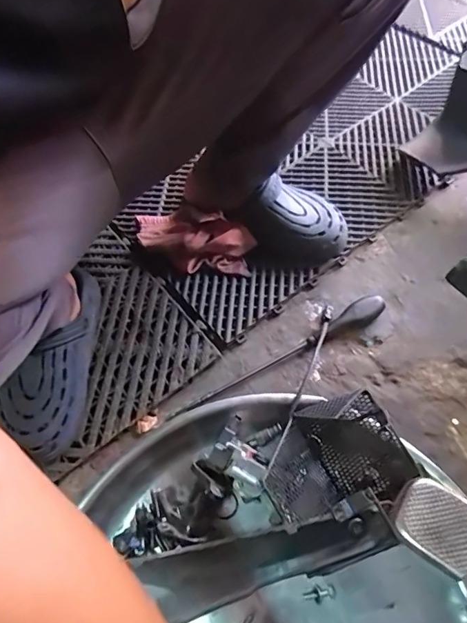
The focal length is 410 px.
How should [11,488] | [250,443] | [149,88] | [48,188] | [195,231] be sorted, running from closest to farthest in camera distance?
[11,488], [48,188], [149,88], [250,443], [195,231]

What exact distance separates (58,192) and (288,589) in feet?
1.518

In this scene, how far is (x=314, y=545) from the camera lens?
0.405 m

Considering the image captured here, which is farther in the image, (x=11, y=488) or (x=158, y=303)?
(x=158, y=303)

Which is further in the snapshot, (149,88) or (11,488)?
(149,88)

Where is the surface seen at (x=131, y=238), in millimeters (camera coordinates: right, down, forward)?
(-165, -118, 673)

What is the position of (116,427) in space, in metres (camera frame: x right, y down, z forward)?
(-0.148, 0.147, 0.523)

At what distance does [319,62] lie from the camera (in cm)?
42.3

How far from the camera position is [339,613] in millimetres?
424

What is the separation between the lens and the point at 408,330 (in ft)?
1.941

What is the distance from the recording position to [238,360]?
22.77 inches

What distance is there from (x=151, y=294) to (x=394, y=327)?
1.171 feet

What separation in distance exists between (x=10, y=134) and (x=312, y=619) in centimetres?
54.0

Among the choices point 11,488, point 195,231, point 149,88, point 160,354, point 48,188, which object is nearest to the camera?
point 11,488

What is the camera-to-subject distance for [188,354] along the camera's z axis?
563 millimetres

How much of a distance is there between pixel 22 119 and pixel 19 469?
11.11 inches

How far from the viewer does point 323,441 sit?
491 mm

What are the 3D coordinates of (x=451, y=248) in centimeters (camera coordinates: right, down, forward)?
(34.2, -9.8, 65.0)

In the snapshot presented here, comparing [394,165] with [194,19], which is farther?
[394,165]

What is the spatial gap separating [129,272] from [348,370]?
1.165 ft

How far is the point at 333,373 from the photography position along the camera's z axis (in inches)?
22.15

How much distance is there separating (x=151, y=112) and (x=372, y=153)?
48.1cm

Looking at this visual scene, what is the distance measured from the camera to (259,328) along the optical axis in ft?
1.983
